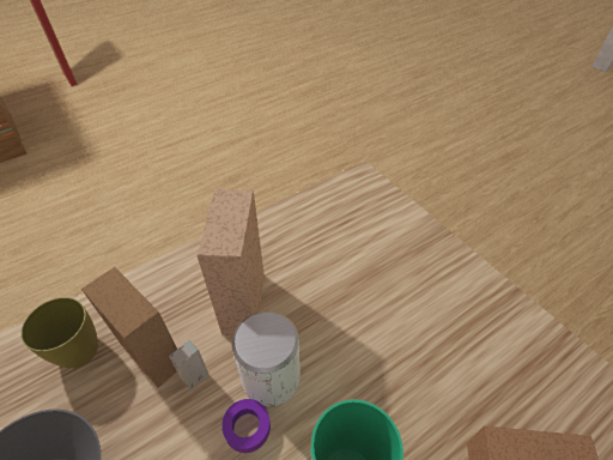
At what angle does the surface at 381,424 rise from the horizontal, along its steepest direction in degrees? 88°
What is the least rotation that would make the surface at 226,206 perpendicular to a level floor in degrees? 90°
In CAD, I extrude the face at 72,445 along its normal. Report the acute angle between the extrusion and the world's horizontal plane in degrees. 38°
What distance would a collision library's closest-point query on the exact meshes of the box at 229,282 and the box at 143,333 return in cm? 6.0 centimeters
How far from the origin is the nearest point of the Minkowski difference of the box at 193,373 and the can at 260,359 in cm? 4.4 centimeters
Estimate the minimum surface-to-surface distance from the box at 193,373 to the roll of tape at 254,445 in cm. 5.7 centimeters
